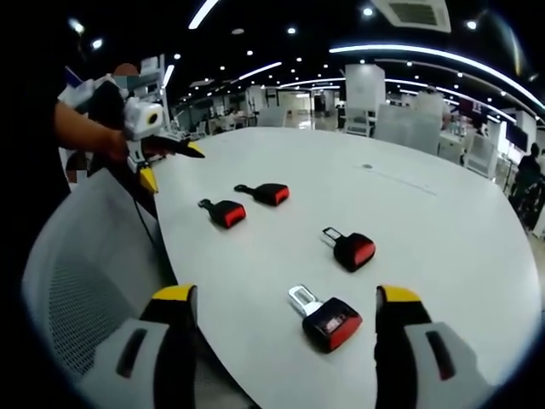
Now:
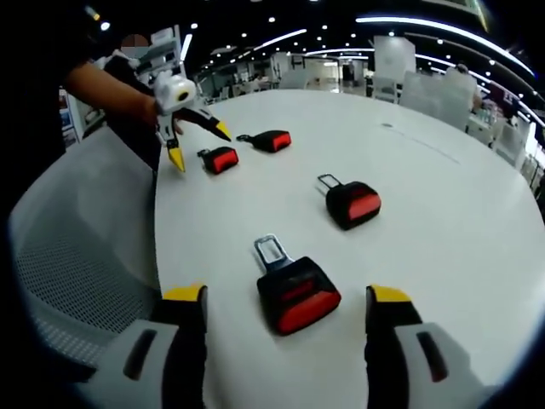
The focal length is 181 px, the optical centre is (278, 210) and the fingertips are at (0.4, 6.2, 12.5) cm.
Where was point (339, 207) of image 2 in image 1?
[345, 255]
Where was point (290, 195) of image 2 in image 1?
[302, 248]
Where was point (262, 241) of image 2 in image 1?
[295, 291]
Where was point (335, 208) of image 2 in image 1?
[341, 256]
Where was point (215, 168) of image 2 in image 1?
[226, 223]
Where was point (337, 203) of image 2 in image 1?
[343, 252]
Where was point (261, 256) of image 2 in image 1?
[298, 303]
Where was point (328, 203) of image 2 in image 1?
[335, 252]
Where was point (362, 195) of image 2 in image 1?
[362, 245]
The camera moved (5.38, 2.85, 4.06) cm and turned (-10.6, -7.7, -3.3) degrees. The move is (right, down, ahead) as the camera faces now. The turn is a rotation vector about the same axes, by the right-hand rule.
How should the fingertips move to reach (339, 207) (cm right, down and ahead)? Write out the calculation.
Match in image 1: (345, 255)
Lens distortion: too large to triangulate
Depth by eye ~ 17.0 cm
Right of the camera ~ 6.0 cm
Down from the camera ~ -0.3 cm
From the fingertips = (right, down, depth) - fingertips = (6.0, -0.3, 17.0) - (0.4, 6.2, 12.5) = (5.6, -6.5, 4.5) cm
Would closing now pinch that exact spot? no
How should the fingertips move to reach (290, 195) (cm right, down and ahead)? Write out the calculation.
Match in image 1: (302, 248)
Lens distortion: small
Corrected for the turn = (302, 248) rotated by (10.6, 7.7, 3.3) degrees = (325, 217)
Parallax in x = 325 - 290 = 35 px
Pixels from centre = 325 - 278 = 47 px
Depth = (focal length * move right - pixels from centre * move ahead) / parallax = (181 * 5.38 - 47 * 4.06) / 35 = (973.78 - 190.82) / 35 = 782.96 / 35 = 22.4 cm
Right of the camera = (x - centre x) * depth / focal length = (290 - 278) * 22.4 / 181 = 1.5 cm
Down from the camera = (y - centre y) * depth / focal length = (195 - 210) * 22.4 / 181 = -1.9 cm
From the fingertips = (right, down, depth) - fingertips = (1.5, -1.9, 22.4) - (0.4, 6.2, 12.5) = (1.1, -8.1, 9.9) cm
Would closing now pinch that exact spot? no
